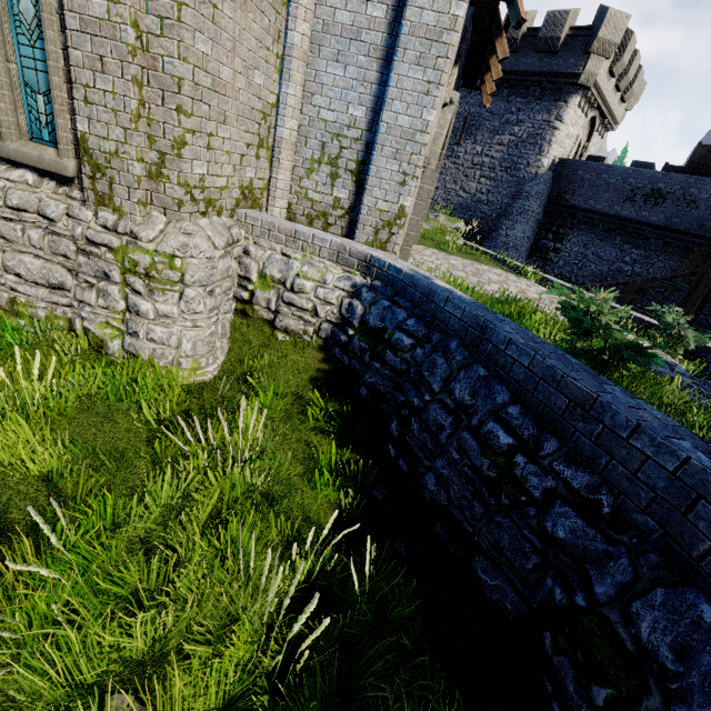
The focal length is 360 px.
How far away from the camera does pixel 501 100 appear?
23562 millimetres

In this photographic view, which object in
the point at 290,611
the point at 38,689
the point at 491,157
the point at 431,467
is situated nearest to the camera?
the point at 38,689

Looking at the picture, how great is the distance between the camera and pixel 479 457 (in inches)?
142

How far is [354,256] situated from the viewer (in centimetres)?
622

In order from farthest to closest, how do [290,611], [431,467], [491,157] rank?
1. [491,157]
2. [431,467]
3. [290,611]

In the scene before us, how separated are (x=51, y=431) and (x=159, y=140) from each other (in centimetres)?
418

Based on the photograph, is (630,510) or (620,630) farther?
(630,510)

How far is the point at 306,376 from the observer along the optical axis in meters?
6.12

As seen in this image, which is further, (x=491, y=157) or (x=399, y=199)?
(x=491, y=157)

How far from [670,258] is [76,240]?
2669cm

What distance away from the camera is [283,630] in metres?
3.15

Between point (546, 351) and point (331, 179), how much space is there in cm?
587

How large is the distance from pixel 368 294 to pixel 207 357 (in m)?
2.96

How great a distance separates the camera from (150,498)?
4.07 m

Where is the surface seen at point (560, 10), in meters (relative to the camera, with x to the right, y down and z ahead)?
(11.44, -19.25, 19.84)

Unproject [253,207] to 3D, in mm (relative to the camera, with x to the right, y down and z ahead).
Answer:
(-2097, -3059, 7332)

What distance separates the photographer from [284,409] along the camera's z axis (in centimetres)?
581

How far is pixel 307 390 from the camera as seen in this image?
6004 mm

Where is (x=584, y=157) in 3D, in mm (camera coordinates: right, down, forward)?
(17000, -14695, 26344)

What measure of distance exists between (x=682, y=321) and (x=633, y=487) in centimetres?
863

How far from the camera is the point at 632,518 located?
2756 mm

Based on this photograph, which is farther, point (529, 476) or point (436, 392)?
point (436, 392)

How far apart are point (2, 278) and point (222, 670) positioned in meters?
7.00
